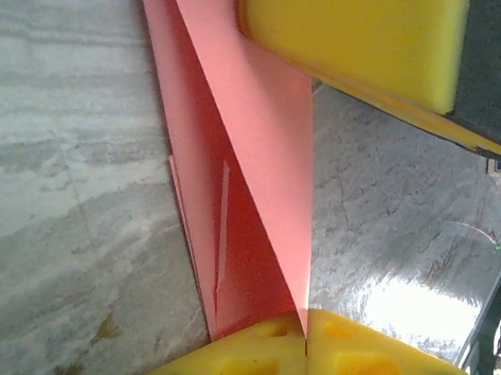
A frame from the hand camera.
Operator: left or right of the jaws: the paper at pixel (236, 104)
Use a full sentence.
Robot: Relative to my fingers, the paper at pixel (236, 104) is on my left.
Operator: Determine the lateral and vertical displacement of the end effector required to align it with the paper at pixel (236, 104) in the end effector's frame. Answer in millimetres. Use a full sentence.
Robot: In the end effector's frame, pointing the fingers straight at the paper at pixel (236, 104) calls for a shift of 14 millimetres to the left and 49 millimetres up.
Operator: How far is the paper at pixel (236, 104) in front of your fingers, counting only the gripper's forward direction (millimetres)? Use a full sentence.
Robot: The forward distance from the fingertips along the gripper's axis to the paper at pixel (236, 104) is 12 millimetres.
